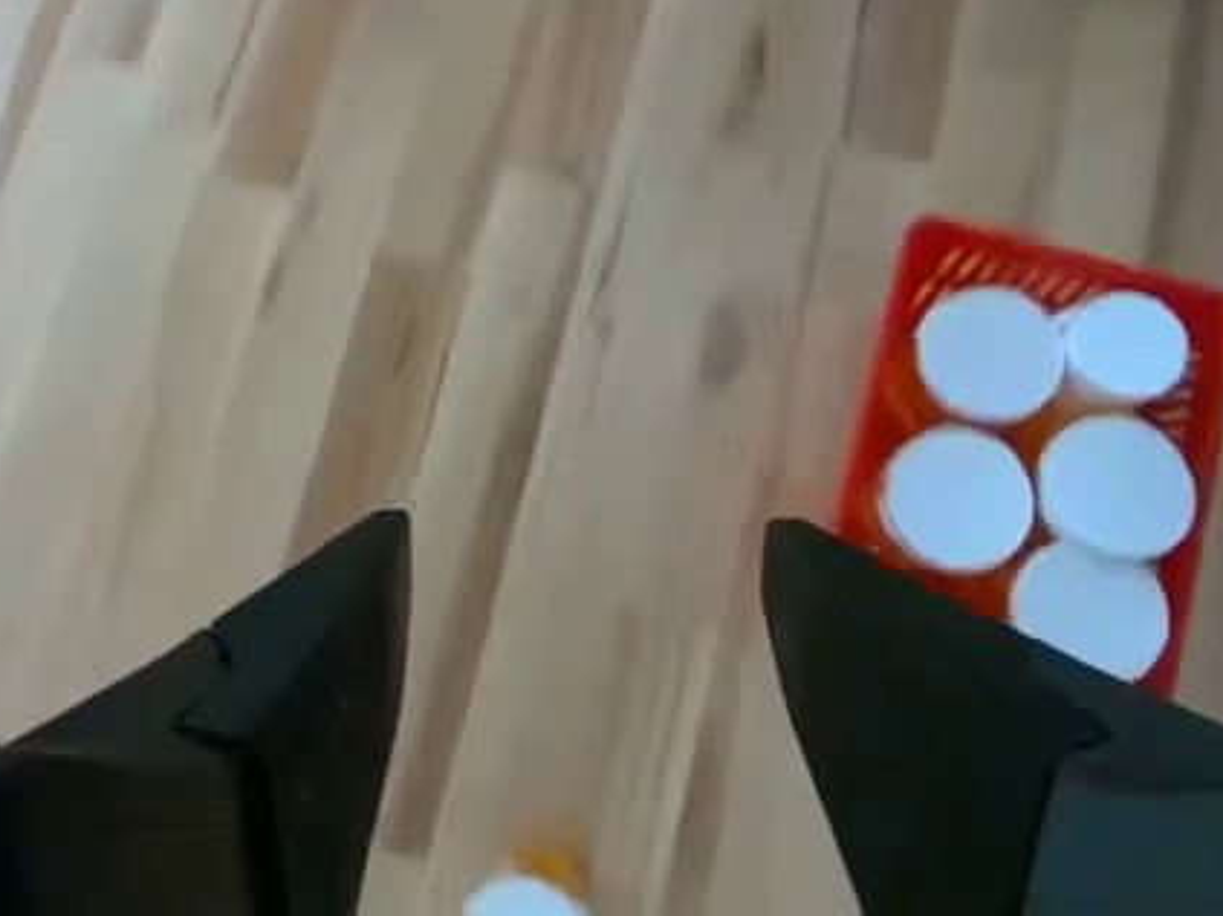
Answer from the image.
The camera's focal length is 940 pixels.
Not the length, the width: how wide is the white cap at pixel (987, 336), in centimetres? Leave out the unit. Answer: 4.6
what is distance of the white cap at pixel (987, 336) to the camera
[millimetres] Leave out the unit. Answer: 310
